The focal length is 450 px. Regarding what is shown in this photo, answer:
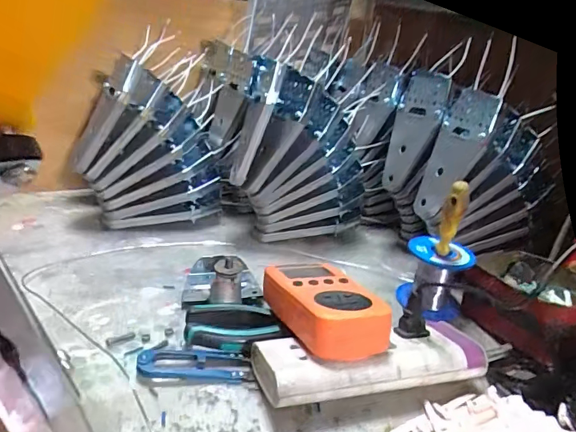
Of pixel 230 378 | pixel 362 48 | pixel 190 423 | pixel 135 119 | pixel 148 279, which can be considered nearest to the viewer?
pixel 190 423

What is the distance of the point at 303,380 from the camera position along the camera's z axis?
0.997ft

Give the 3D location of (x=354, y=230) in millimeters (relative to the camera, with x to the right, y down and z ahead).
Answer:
(87, 19, 599)

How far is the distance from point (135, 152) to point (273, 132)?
0.526ft

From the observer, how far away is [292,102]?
493 millimetres

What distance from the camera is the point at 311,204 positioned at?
1.782ft

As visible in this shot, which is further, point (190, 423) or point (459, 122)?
point (459, 122)

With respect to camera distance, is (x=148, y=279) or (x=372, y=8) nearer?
(x=148, y=279)

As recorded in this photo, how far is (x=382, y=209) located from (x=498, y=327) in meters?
0.249

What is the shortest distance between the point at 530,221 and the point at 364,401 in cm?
29.4

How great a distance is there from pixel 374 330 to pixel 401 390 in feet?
0.206

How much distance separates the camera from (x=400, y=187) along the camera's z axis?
21.52 inches

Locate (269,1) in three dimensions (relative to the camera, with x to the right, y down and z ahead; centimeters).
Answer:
(-2.4, -28.1, 59.4)

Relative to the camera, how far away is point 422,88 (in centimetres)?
53.5

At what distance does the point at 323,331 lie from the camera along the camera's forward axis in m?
0.310

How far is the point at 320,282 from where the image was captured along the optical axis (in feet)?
1.228

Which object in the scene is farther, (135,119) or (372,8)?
(372,8)

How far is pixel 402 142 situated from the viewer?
1.813ft

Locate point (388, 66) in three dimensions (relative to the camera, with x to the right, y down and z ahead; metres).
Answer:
(0.132, -0.196, 0.597)

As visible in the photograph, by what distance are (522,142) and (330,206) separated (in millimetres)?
217

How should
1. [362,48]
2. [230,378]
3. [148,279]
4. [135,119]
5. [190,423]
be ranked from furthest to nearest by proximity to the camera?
[362,48]
[135,119]
[148,279]
[230,378]
[190,423]

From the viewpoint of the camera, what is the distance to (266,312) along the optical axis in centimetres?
39.7

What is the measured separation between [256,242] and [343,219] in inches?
4.41
